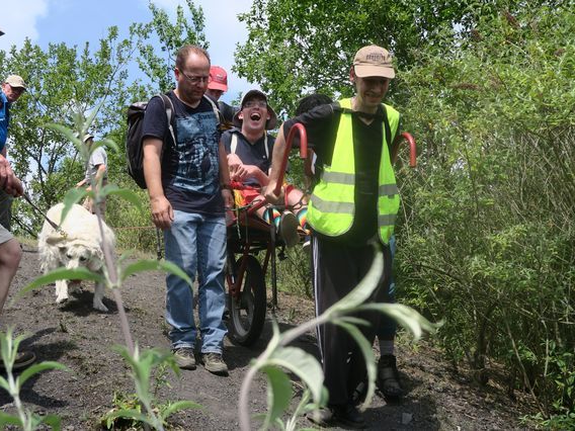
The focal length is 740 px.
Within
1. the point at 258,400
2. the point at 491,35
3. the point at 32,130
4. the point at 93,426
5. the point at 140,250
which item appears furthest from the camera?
the point at 32,130

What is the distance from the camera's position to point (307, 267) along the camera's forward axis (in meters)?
9.66

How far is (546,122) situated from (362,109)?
1349mm

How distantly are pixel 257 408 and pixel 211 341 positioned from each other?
0.63m

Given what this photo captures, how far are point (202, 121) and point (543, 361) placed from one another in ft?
10.3

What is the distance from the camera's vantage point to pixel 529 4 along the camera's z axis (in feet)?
18.8

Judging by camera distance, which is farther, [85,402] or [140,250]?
[140,250]

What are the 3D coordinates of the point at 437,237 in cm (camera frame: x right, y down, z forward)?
(119, 17, 587)

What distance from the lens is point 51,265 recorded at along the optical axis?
6582mm

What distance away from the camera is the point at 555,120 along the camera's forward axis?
4746 millimetres

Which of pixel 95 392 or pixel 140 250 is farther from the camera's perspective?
pixel 140 250

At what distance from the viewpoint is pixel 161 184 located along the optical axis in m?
4.65

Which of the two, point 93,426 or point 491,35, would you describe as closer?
point 93,426

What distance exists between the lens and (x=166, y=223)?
4.57 m

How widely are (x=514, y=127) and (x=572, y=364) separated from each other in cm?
192

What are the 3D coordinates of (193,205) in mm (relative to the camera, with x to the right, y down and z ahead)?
(-614, -63, 4882)

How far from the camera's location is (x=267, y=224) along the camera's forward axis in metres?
5.71

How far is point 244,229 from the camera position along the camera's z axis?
608 centimetres

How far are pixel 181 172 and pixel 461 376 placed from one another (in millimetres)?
3054

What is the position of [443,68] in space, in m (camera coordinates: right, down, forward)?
(1.23, -1.16, 5.83)

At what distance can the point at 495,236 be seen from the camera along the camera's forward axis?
5.15m

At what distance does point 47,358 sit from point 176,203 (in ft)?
4.31

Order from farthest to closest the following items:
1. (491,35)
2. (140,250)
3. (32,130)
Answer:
(32,130) > (140,250) > (491,35)
